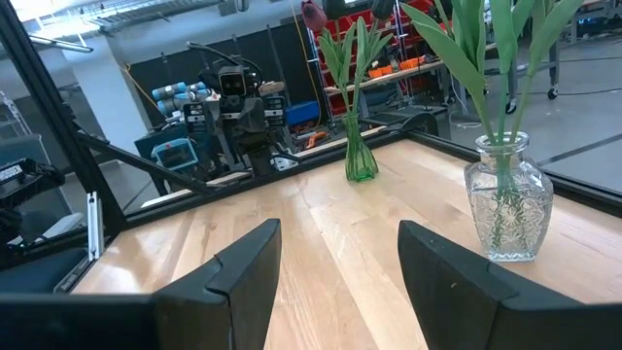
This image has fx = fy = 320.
Question: checking depth order, pixel [143, 41] or pixel [597, 66] nearer the camera?
Answer: pixel [597, 66]

Question: Which is nearest the camera out of pixel [127, 285] and pixel [254, 45]?
Answer: pixel [127, 285]

Question: Depth of pixel [460, 168] from the viewer? Round it.
Answer: 55 centimetres

Question: Estimate the camera's range to pixel [335, 230]. Round it.
Answer: 47 centimetres

